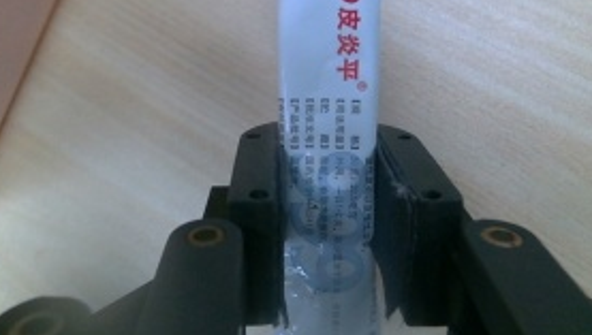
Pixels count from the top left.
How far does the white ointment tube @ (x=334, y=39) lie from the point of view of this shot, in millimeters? 85 mm
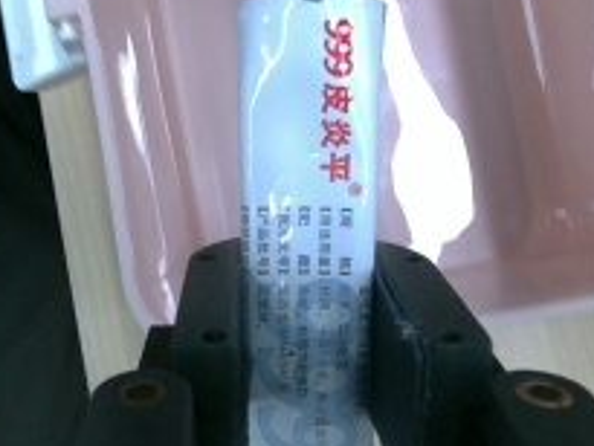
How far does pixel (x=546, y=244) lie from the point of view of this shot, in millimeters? 282 mm
